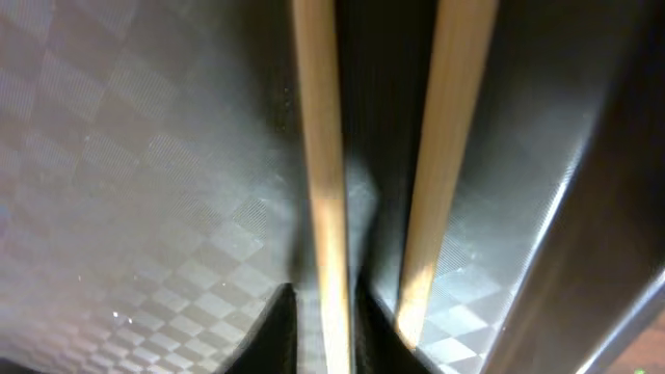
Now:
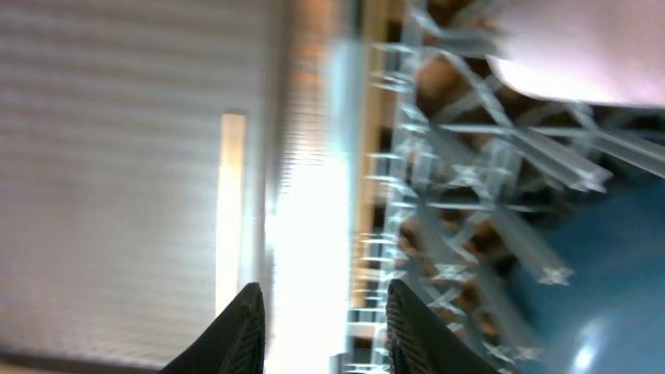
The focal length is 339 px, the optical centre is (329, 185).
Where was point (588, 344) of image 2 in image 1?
out of view
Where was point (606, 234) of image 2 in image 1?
out of view
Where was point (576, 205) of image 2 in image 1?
out of view
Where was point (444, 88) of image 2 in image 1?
out of view
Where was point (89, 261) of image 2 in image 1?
[66, 261]
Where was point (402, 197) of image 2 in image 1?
out of view
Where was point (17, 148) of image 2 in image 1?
out of view
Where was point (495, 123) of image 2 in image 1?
out of view
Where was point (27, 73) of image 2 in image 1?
out of view
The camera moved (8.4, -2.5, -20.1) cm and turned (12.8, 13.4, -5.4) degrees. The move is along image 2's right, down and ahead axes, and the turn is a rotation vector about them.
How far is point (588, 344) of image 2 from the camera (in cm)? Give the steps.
In image 1: out of view, so can't triangulate
Depth ~ 17.9 cm
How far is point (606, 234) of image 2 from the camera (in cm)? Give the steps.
In image 1: out of view, so can't triangulate
Depth ~ 18.3 cm
